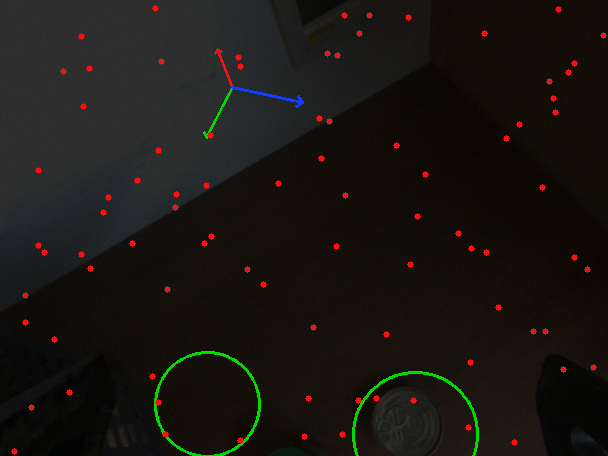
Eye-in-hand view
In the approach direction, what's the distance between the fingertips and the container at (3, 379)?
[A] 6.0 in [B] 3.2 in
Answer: [A] 6.0 in
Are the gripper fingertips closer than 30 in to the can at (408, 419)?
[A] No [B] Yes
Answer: [B] Yes
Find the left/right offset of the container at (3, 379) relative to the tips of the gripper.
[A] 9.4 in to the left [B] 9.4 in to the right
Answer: [A] 9.4 in to the left
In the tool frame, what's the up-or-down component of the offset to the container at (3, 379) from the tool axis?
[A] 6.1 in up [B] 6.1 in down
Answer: [B] 6.1 in down
